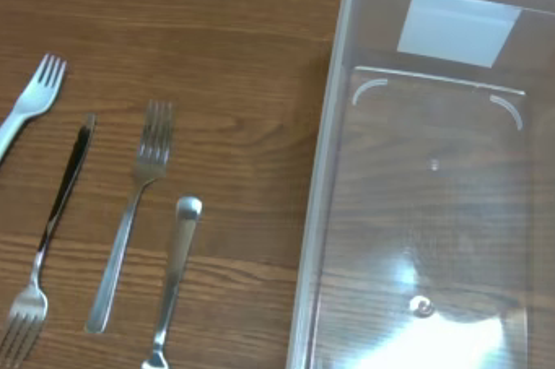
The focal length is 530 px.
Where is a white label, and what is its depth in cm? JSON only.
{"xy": [456, 26], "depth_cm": 40.4}
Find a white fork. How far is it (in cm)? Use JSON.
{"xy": [36, 98], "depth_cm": 41.9}
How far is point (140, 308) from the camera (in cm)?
37.7
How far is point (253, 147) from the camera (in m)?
0.425
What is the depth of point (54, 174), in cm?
40.4
